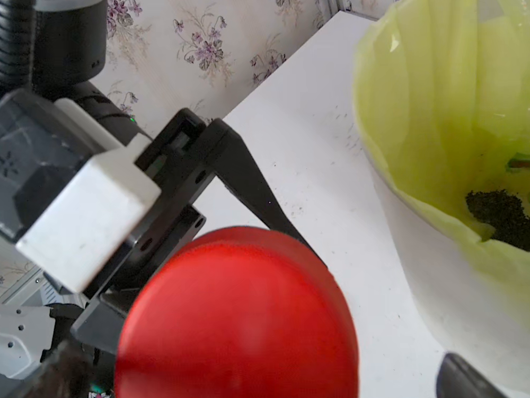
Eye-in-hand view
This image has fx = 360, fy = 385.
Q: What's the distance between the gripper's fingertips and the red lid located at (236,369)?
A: The distance from the fingertips to the red lid located at (236,369) is 0.005 metres.
